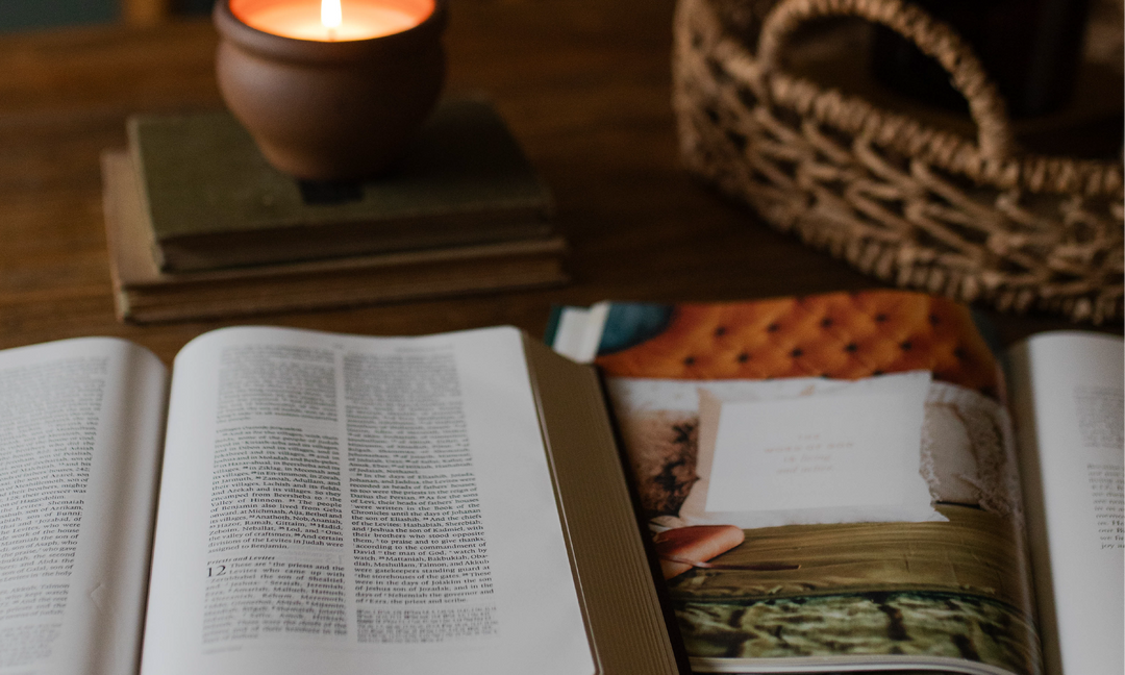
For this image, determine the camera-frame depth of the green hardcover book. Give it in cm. 60.6 cm
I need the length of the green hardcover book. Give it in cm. 18.0 cm
